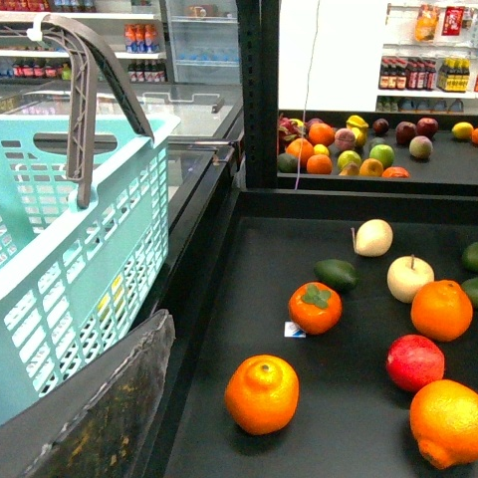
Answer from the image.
[request] Compute the distance between the fingertips and the teal basket located at (67, 273). Tell me briefly.
[reply] About 26.1 cm from the teal basket located at (67, 273).
